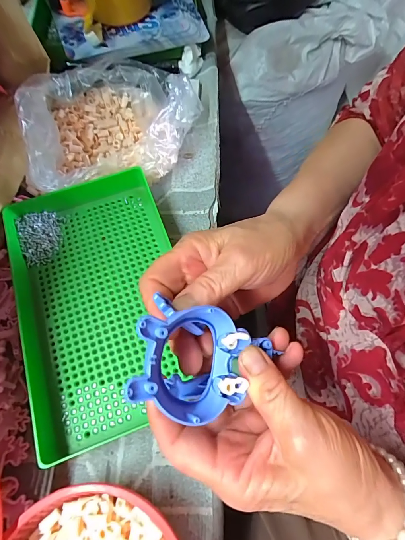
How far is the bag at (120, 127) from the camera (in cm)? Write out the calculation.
Opposite edges: (16, 108), (203, 108)
True size ~ 20.9 cm
Size in pixels = 203 - 16 = 187 px
Focal length ~ 310 px
Distance = focal length * true size / size in pixels = 310 * 20.9 / 187 = 34.6 cm
